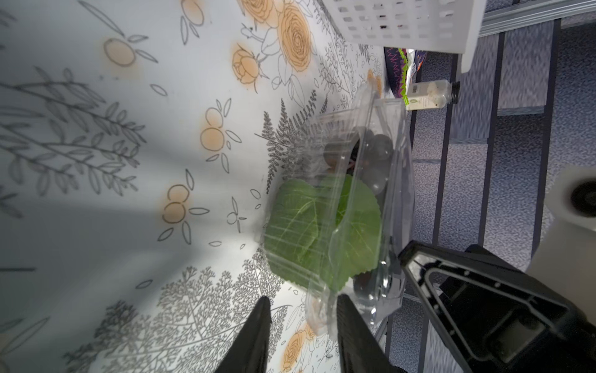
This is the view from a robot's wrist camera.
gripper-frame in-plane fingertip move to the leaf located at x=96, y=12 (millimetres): 66 to the left, then 104 up
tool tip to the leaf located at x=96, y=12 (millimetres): 125
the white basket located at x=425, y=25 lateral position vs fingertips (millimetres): 85 to the right
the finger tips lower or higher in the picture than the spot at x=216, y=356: higher
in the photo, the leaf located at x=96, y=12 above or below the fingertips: above
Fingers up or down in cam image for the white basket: up
